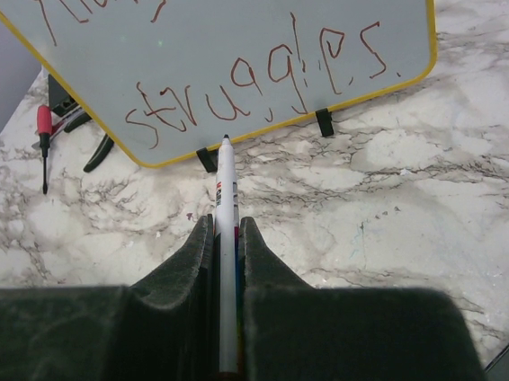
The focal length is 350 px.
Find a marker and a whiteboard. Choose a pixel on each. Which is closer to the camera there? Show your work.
Marker: at (227, 378), depth ~ 8.6 cm
Whiteboard: at (183, 54), depth ~ 33.0 cm
Comparison: 8.6 < 33.0
Answer: marker
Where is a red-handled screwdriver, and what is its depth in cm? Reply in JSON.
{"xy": [44, 115], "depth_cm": 58.6}
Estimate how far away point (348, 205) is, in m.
0.340
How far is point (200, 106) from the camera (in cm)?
37.3
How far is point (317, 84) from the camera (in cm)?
35.1
